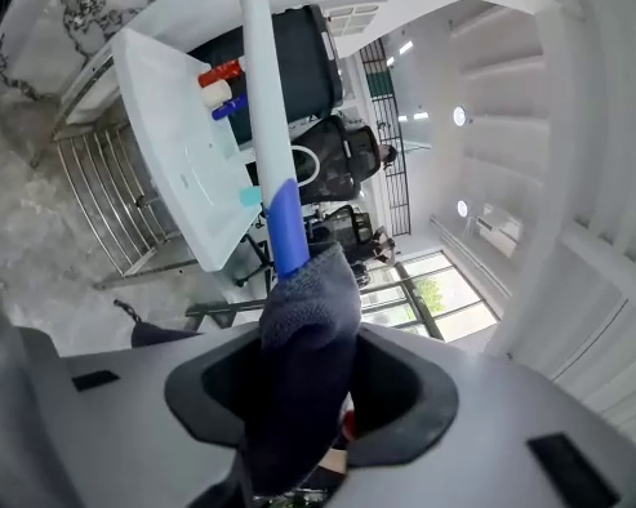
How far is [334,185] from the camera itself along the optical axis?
1.007 metres

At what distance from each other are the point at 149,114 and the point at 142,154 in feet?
0.328

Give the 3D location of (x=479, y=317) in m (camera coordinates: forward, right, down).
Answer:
(3.623, 3.544, 1.523)

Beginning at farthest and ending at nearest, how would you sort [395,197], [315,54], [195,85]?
[395,197] → [315,54] → [195,85]

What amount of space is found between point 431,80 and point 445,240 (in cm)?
438.9

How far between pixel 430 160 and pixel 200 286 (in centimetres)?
595.2

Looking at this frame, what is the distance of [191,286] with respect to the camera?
1.270 metres

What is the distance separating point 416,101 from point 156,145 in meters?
5.749

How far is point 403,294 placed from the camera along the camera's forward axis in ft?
15.722

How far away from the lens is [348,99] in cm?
357.6

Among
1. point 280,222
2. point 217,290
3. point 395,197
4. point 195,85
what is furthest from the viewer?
point 395,197

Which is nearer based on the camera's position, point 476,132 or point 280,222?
point 280,222

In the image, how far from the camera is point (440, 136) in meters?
4.122

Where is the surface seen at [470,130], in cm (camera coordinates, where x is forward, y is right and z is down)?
(359.9, 390.8, -295.9)

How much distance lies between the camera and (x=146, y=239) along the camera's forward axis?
0.762 m

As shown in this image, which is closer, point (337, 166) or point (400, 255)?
point (337, 166)

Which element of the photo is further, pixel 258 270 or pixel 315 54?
pixel 258 270

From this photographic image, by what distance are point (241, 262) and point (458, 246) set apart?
212.54 inches

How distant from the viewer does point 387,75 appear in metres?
3.319

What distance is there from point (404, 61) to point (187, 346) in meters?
5.942

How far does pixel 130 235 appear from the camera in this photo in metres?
0.678

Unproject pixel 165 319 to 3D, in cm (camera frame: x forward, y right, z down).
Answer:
(102.1, -93.2, 43.4)

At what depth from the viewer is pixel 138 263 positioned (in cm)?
68.6
